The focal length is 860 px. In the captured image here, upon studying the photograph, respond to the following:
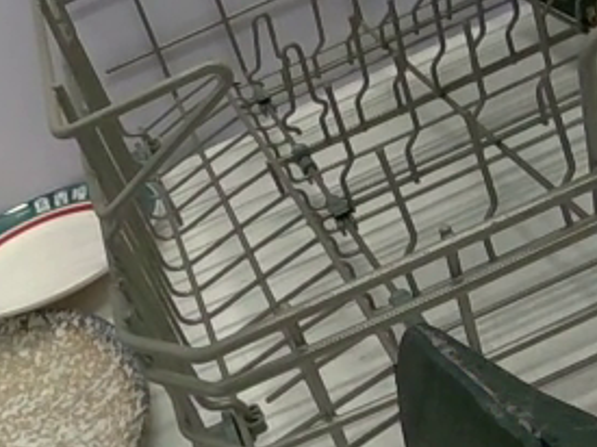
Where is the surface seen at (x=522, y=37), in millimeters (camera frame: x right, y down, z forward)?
(167, -141, 676)

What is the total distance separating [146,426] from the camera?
0.478m

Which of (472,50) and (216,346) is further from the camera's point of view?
(472,50)

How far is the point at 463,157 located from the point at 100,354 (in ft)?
0.881

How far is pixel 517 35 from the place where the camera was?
0.681 m

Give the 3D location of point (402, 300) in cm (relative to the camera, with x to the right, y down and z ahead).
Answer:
(5.5, 4.2, 47.0)

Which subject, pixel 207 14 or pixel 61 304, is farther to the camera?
pixel 207 14

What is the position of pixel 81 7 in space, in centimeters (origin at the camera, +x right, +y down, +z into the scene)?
(-17.3, -17.2, 66.7)

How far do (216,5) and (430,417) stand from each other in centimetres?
61.4

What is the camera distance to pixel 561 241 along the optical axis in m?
0.326

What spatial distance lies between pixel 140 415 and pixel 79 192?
30.1 centimetres

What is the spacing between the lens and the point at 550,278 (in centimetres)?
47.3

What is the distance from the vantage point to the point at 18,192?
2.392ft

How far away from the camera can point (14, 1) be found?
2.124 ft

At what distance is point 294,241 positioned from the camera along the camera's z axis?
0.585 m

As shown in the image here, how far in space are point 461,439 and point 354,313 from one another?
37.5 cm

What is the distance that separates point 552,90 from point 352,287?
0.352 meters

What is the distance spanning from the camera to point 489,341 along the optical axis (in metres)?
0.464

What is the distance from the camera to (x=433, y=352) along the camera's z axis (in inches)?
5.17

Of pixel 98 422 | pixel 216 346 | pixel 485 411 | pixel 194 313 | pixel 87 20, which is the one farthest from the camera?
pixel 87 20

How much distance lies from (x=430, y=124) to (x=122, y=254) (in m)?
0.317

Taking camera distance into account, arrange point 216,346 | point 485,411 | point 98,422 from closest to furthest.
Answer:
point 485,411 < point 216,346 < point 98,422

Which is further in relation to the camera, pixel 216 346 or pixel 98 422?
pixel 98 422
